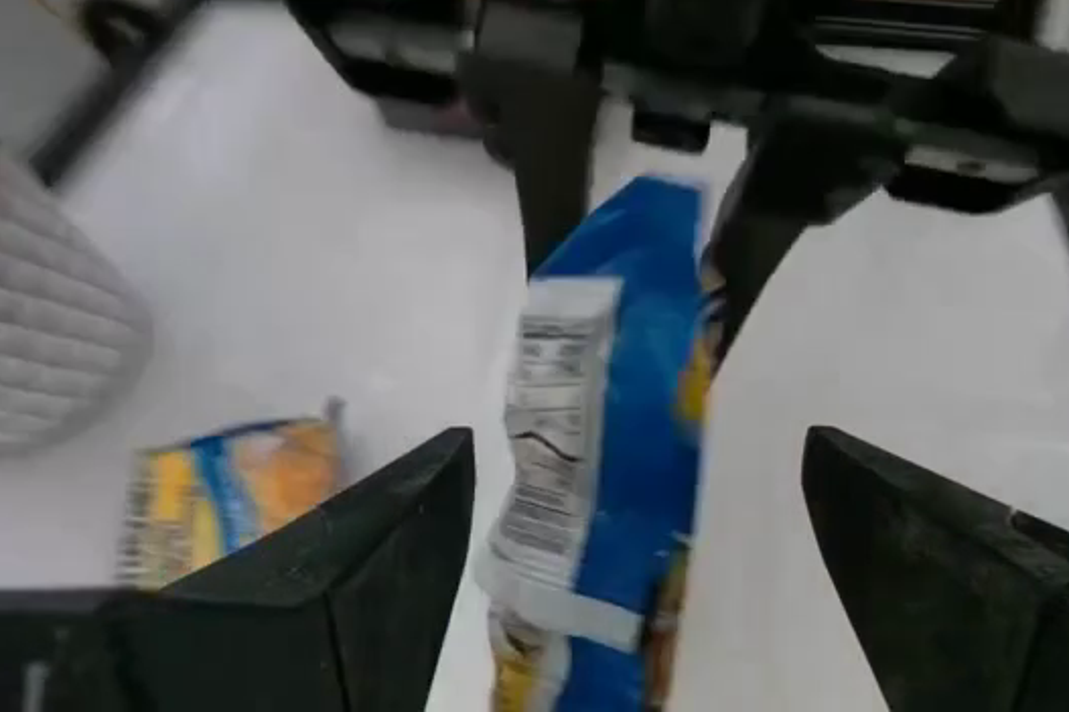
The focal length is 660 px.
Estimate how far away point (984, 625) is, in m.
0.066
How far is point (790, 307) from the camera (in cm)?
42.3
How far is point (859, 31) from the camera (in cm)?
58.7
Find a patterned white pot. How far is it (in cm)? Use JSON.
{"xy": [41, 325], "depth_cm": 31.6}
